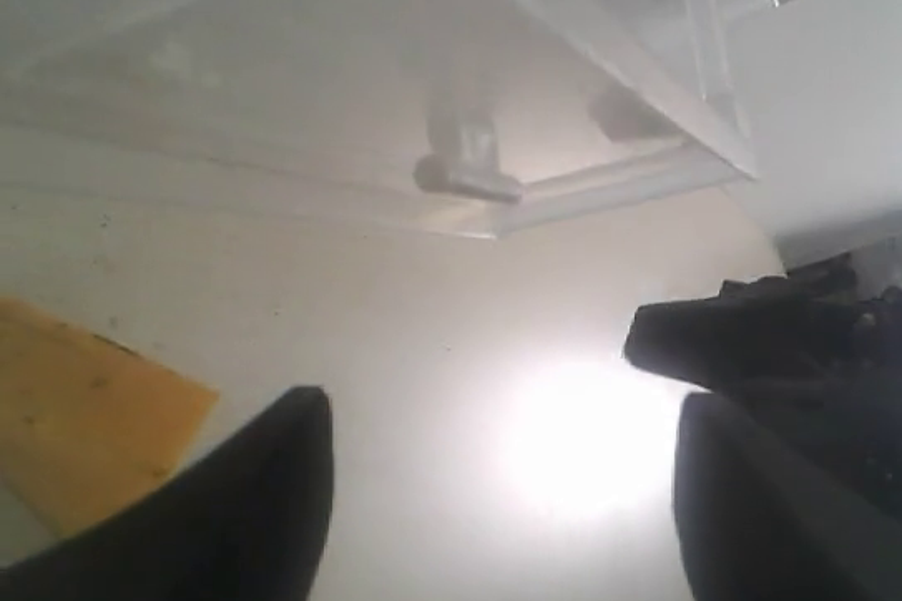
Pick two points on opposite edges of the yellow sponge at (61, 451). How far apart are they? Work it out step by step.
Real span ≈ 5.0 cm
Edge pixels: (33, 513), (112, 342)
Span in pixels = sqrt((112 - 33)^2 + (513 - 342)^2) = 188 px
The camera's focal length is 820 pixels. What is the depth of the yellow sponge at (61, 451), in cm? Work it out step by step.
Depth = focal length * real span / span in pixels = 820 * 5.0 / 188 = 21.8 cm
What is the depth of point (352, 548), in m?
0.340
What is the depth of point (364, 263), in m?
0.421
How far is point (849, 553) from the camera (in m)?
0.075
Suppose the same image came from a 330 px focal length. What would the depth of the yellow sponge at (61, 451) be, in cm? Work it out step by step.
Depth = focal length * real span / span in pixels = 330 * 5.0 / 188 = 8.8 cm
